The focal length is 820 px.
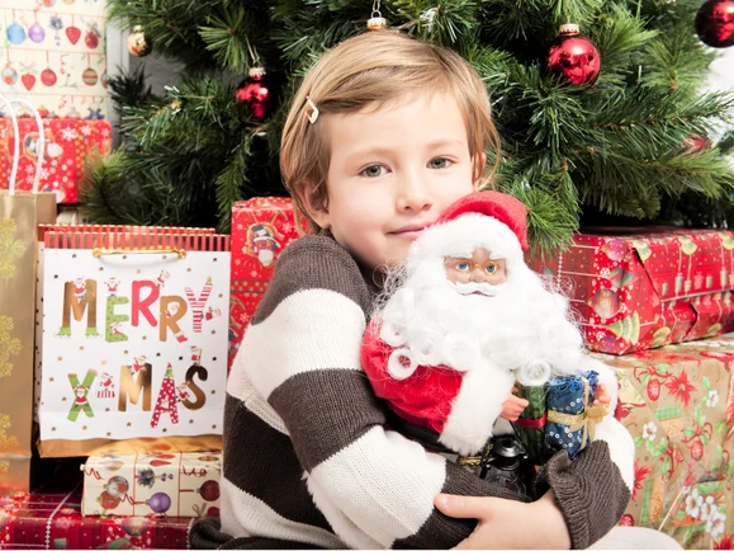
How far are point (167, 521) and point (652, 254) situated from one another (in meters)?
0.86

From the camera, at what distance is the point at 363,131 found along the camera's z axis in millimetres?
889

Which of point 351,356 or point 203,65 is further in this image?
point 203,65

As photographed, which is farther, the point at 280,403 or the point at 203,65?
the point at 203,65

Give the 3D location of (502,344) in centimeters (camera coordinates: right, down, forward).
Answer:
(12, 6, 74)

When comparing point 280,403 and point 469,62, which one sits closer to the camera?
point 280,403

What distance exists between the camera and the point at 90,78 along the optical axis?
1568mm

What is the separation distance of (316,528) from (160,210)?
896mm

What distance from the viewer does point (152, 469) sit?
3.96 feet

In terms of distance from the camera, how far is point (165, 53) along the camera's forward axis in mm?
1611

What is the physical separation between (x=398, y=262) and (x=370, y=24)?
0.42 metres

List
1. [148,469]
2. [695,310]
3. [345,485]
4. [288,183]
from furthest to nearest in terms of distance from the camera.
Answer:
[695,310], [148,469], [288,183], [345,485]

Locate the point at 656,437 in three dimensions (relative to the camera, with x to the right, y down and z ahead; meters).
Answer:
(0.43, 0.24, 1.24)

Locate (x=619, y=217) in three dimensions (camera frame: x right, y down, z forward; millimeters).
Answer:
(513, -117, 1678)

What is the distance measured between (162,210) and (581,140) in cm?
80

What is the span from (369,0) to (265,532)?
77cm

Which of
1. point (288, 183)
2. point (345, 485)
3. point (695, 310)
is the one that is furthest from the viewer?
point (695, 310)

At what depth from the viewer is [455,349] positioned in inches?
28.6

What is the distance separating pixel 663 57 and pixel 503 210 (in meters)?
0.86

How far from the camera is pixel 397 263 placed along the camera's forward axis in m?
0.89

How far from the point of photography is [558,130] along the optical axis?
3.93ft

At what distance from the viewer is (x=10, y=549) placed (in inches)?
46.4

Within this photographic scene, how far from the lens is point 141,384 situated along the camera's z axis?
125 cm
